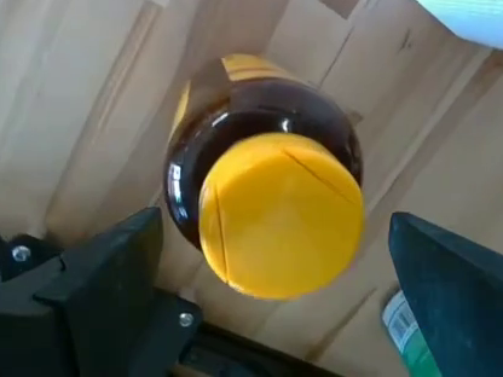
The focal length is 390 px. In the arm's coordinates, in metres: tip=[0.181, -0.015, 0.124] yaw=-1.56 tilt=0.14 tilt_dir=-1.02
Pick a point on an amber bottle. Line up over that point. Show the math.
Amber bottle: pixel (262, 203)
Where the gripper would land: (283, 231)
Gap right in the image ≈ -0.006 m
Gap up in the image ≈ 0.011 m
Image right, in the arm's axes = (cos(yaw), sin(yaw)) = (cos(-1.56), sin(-1.56)) = (0.011, -1.000)
Image up, in the arm's axes = (-sin(yaw), cos(yaw)) = (1.000, 0.011)
Move = gap right × image right + gap up × image up = -0.006 × (0.011, -1.000) + 0.011 × (1.000, 0.011) = (0.011, 0.006) m
Goal = tip + move = (0.181, -0.015) + (0.011, 0.006) = (0.192, -0.009) m
Distance to move = √(0.011² + 0.006²) = 0.013 m
Lined up already (within 0.02 m)? 0.013 < 0.02, so yes
